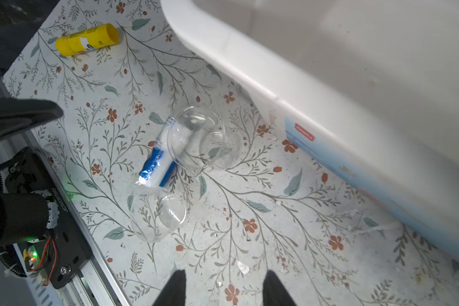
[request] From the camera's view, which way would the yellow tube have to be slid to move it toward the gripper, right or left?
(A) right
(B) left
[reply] (A)
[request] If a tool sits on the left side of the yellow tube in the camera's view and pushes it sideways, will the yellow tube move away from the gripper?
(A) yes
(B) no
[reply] (B)
